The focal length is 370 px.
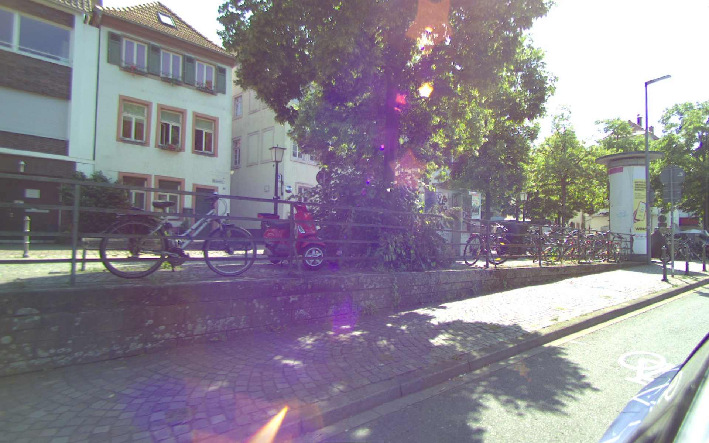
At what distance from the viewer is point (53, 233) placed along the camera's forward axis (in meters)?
3.73

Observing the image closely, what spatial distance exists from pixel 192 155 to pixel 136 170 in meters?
2.56

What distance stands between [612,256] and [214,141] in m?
18.5

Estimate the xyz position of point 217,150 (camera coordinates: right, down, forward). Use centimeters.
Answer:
(-678, -332, 1874)

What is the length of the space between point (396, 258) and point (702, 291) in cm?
796

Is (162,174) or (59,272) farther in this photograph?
(162,174)

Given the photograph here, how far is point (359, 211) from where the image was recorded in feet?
22.9

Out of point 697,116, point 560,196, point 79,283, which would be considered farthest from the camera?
point 560,196

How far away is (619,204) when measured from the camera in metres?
15.6

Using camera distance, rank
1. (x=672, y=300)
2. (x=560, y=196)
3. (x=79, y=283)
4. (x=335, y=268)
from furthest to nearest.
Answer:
(x=560, y=196) > (x=672, y=300) > (x=335, y=268) > (x=79, y=283)

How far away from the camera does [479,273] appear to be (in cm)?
748

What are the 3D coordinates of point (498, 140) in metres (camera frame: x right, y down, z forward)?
(7.28, -3.63, 17.93)

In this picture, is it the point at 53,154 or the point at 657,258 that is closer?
the point at 53,154

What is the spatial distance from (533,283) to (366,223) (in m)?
4.64

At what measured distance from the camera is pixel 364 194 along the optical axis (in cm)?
722

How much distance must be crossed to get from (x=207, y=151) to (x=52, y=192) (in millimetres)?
6482

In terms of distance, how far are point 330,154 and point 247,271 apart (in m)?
10.7

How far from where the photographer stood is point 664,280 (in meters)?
9.48

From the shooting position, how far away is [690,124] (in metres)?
19.8

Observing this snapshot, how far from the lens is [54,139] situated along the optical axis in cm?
1442

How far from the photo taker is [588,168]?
22222mm

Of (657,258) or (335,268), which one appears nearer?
(335,268)

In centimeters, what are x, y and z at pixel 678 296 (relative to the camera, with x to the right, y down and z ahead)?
(726, 169, 810)
